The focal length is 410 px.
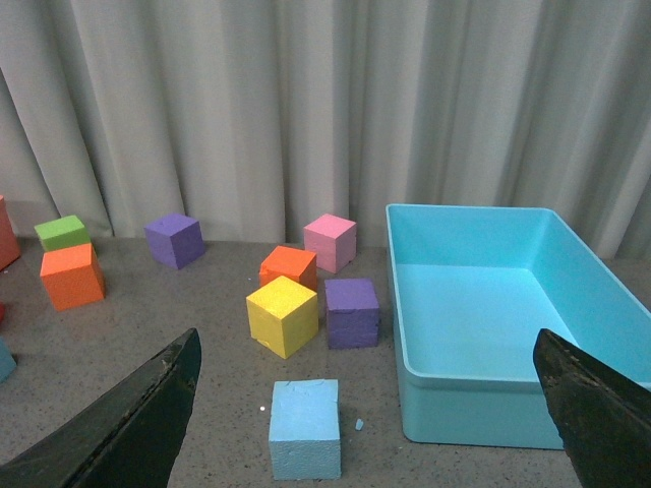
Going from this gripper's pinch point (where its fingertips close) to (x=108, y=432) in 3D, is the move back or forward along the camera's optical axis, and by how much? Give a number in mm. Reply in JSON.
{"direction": "back", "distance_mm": 35}

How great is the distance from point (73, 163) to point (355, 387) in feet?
1.873

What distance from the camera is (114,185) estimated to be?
69.0 cm

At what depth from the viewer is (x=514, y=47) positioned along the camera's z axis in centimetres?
54.3

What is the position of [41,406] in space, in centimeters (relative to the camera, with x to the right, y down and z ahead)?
(-29.5, 16.3, 41.6)

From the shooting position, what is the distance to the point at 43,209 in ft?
2.325

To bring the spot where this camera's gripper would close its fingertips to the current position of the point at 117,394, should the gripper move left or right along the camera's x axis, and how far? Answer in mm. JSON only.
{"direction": "left", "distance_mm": 46}

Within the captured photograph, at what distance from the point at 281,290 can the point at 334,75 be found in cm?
31.3

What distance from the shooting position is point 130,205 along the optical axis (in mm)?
684

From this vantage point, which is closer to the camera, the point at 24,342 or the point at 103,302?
the point at 24,342

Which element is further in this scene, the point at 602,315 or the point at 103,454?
the point at 602,315

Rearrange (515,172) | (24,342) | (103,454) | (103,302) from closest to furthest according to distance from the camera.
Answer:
(103,454) → (24,342) → (103,302) → (515,172)

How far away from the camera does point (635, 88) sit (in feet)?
1.881

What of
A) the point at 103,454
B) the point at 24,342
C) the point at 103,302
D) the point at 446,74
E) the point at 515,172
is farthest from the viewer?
the point at 515,172

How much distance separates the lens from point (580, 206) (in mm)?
661

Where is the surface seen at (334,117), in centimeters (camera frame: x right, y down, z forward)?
(1.2, -19.5, 60.1)

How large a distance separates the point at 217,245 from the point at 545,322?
0.509 meters

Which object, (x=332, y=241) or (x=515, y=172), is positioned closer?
(x=332, y=241)

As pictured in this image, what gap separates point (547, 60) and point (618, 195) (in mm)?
239

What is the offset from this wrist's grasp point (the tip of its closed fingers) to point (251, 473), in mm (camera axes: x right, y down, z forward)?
(-74, 177, 257)

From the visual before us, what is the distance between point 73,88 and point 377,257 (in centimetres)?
54.4

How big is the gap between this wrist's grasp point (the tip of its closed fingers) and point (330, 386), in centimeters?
28.5

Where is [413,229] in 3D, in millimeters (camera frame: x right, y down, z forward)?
(133, -30, 617)

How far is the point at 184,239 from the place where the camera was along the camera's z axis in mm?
629

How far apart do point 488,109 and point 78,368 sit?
0.645m

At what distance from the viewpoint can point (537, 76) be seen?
1.909ft

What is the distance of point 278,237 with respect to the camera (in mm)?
725
